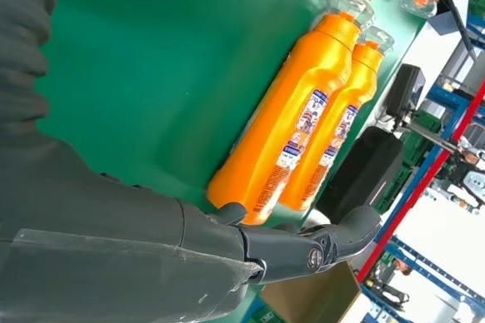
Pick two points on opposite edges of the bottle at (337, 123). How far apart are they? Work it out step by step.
Actual size ~ 29.2 cm
Opposite edges: (295, 209), (383, 31)
Size in pixels = sqrt((383 - 295)**2 + (209 - 31)**2) = 199 px
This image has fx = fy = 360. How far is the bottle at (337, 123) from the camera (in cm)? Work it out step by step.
Depth = focal length * actual size / size in pixels = 360 * 29.2 / 199 = 52.8 cm
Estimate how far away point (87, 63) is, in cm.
24.6
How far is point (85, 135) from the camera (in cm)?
27.3
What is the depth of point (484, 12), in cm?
234.9
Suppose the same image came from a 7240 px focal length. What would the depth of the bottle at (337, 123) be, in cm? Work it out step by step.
Depth = focal length * actual size / size in pixels = 7240 * 29.2 / 199 = 1062.4 cm
